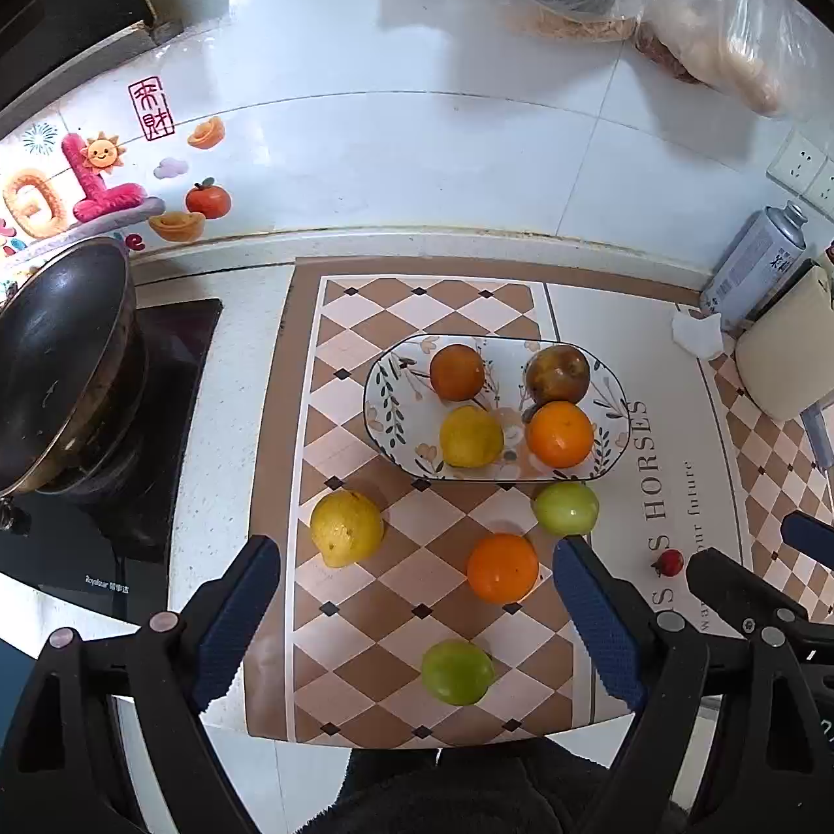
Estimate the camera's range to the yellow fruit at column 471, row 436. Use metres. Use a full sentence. The estimated depth of the yellow fruit at column 471, row 436 from the camera is 0.333 metres.
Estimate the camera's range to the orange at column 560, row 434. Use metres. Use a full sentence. The estimated depth of the orange at column 560, row 434 from the camera is 0.341 metres.
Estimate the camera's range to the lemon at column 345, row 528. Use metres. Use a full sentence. The estimated depth of the lemon at column 345, row 528 from the camera is 0.302 metres.
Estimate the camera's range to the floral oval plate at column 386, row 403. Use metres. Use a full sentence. The estimated depth of the floral oval plate at column 386, row 403 from the camera is 0.392 metres.
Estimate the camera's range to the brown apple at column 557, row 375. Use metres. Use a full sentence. The estimated depth of the brown apple at column 557, row 375 from the camera is 0.361 metres.
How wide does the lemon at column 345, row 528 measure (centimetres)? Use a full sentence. The width across the lemon at column 345, row 528 works out to 6.1 centimetres.
